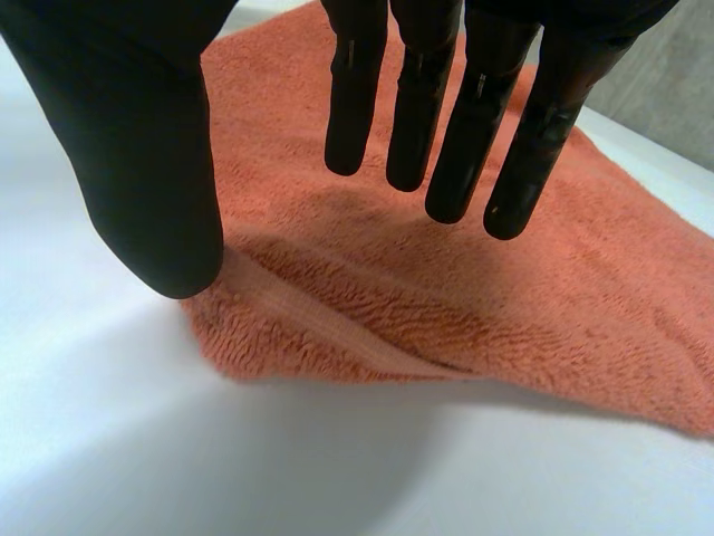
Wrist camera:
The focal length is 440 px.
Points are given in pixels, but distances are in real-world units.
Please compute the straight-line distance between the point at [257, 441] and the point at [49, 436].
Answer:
6.5 cm
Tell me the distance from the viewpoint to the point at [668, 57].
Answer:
57.0 cm
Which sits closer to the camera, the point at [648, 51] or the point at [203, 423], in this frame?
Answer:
the point at [203, 423]
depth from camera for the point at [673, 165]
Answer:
52.6 cm
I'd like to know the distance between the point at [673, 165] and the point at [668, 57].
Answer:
16.1 cm
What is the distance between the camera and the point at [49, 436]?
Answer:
13.8 cm
